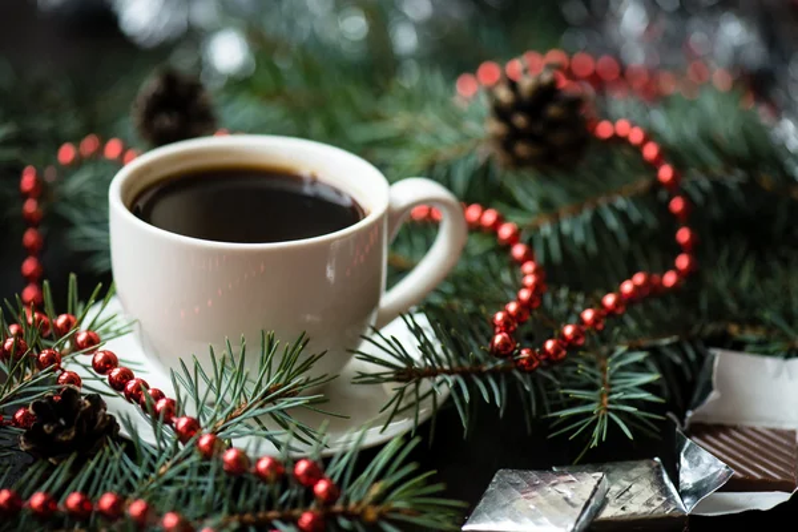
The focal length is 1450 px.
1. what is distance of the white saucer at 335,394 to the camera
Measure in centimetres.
43 centimetres
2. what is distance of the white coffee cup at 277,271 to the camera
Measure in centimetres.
40 centimetres
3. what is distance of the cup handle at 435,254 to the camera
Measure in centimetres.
45 centimetres
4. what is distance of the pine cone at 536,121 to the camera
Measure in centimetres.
50 centimetres
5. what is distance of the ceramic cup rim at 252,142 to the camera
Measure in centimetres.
46 centimetres
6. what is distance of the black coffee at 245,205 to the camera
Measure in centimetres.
45 centimetres
